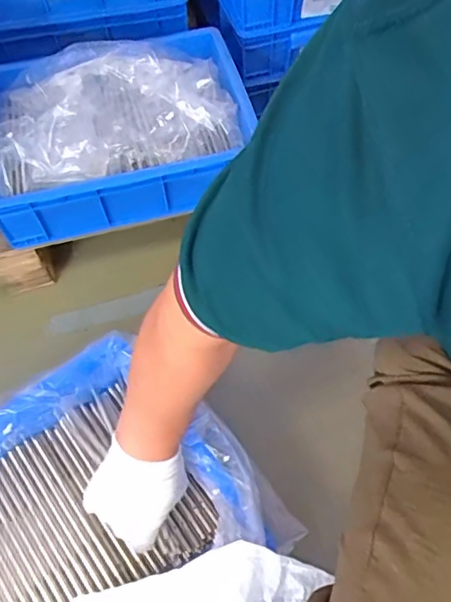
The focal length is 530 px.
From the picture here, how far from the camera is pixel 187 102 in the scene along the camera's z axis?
2.507ft

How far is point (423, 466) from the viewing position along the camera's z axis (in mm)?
340

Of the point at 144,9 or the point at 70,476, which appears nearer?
the point at 70,476

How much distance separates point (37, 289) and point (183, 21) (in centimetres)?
55.0

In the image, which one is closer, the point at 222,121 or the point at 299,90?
the point at 299,90

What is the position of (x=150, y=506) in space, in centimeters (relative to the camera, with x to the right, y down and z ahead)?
(-7.6, 20.6, 54.3)

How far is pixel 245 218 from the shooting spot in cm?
28.1

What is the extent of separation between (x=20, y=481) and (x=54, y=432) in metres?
0.064

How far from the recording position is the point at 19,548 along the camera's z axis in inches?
23.31

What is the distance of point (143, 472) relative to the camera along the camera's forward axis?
1.774 ft

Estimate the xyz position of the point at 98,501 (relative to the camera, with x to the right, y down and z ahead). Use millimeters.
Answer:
(-131, 207, 558)

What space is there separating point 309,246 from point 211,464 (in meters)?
0.366

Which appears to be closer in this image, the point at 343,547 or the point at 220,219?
the point at 220,219

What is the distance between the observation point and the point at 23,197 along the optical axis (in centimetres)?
70.8

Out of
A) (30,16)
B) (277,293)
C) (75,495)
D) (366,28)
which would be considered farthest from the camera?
(30,16)

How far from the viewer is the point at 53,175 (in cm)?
73.5

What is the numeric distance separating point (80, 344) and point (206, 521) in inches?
14.80

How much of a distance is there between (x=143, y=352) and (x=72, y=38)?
676 mm

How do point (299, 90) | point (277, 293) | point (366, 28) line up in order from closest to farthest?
point (366, 28)
point (299, 90)
point (277, 293)

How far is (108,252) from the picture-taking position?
92.9cm

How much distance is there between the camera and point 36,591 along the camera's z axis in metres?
0.568

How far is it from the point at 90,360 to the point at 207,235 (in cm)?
35.7

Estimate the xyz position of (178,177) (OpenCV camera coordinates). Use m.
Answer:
(-0.067, -0.176, 0.751)
